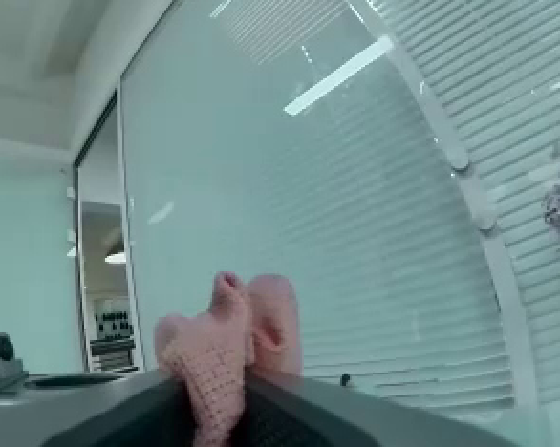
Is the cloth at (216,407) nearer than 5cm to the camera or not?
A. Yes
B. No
B.
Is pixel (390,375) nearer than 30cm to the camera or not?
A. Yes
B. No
B.
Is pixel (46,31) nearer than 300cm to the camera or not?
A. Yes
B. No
A.
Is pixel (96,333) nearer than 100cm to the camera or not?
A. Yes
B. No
B.
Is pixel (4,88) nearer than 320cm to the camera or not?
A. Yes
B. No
A.
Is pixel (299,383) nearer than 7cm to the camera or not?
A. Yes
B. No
B.
